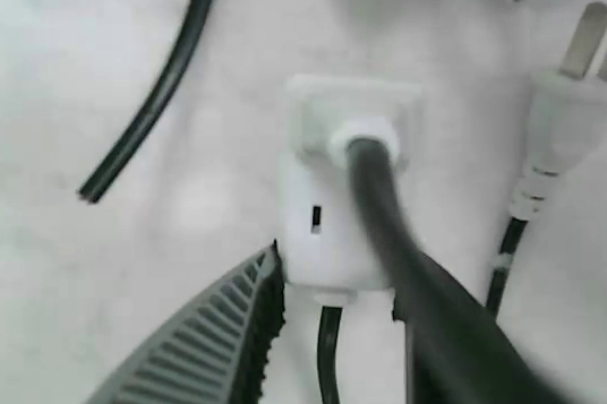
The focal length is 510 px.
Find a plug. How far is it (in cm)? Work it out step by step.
Pixel: (573, 113)
Edges: (534, 84), (605, 134)
Size in pixels = √((605 - 534)² + (134 - 84)²) = 87 px
Real size ≈ 2.2 cm
Distance = focal length · real size / size in pixels = 510 · 2.2 / 87 = 12.9 cm
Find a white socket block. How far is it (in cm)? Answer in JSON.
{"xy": [328, 258], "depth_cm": 10.7}
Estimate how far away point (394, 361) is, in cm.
15.5
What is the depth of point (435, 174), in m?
0.136
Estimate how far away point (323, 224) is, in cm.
10.5
